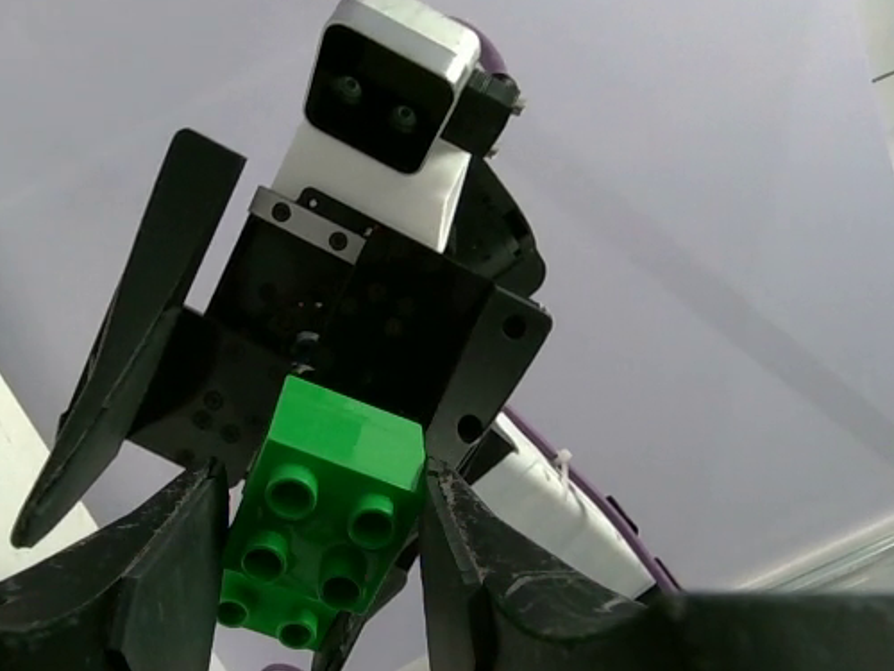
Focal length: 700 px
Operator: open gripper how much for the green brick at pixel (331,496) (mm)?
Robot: Something like 31 millimetres.
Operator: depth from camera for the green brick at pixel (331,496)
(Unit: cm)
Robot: It's roughly 13.0 centimetres from the lens.
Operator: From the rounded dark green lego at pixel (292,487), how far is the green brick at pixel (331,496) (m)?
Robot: Approximately 0.007 metres.
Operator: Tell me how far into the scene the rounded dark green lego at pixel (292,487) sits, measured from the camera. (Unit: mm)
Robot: Somewhere near 129 millimetres.
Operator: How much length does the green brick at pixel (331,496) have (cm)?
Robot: Around 5.1 centimetres long.
